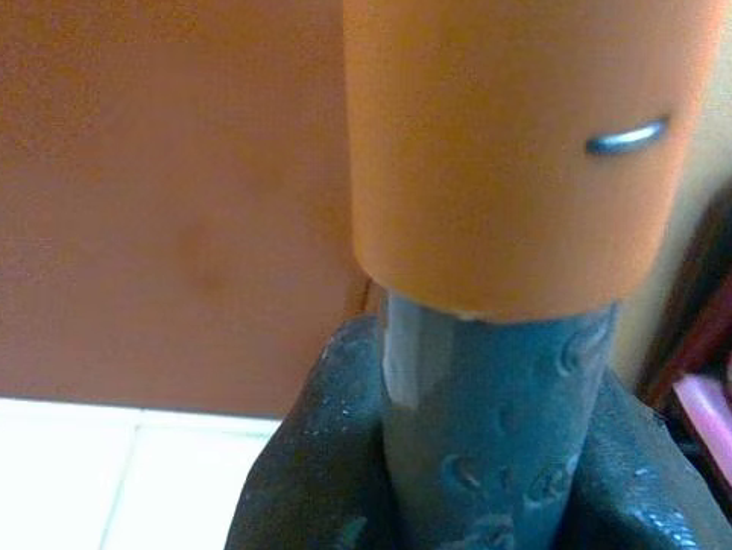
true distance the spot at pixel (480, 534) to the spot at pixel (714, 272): 95.5 centimetres
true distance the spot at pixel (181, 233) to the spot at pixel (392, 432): 84.9 centimetres
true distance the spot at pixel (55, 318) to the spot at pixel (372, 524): 97.7 centimetres
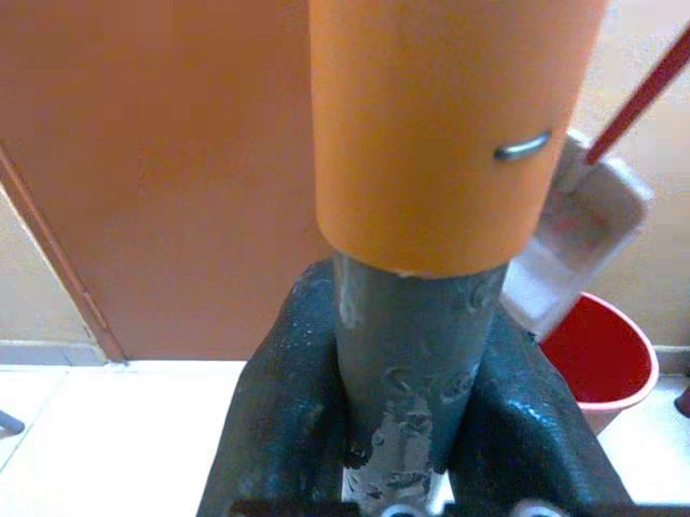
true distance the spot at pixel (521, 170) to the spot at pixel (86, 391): 114.9 centimetres
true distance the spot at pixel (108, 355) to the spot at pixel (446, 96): 116.1 centimetres
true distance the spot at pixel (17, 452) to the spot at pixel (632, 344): 116.0 centimetres
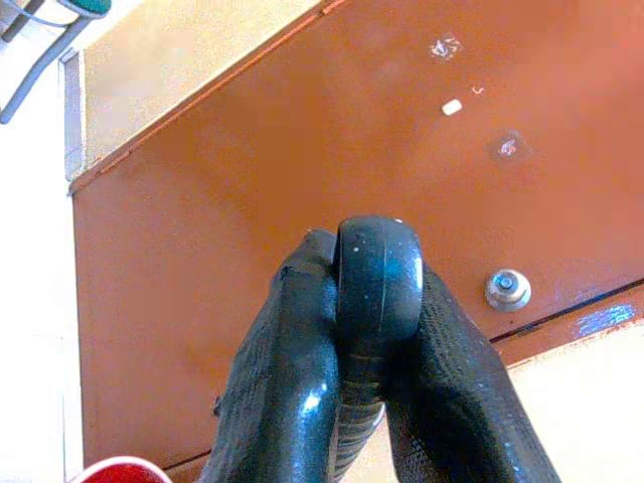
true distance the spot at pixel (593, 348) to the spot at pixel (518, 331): 8.6 centimetres
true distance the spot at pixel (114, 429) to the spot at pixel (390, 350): 102.6 centimetres
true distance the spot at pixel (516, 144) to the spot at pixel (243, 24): 74.0 centimetres
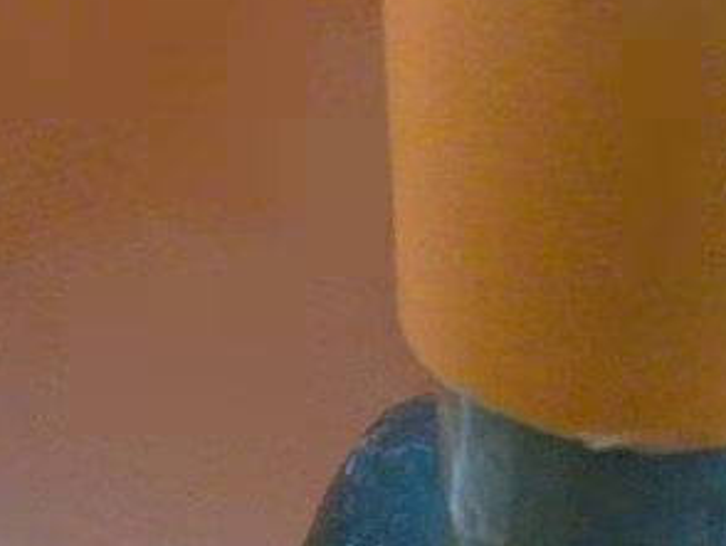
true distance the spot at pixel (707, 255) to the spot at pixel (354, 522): 3.3 centimetres
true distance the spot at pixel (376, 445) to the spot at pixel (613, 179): 3.7 centimetres
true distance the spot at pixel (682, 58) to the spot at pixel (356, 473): 4.3 centimetres
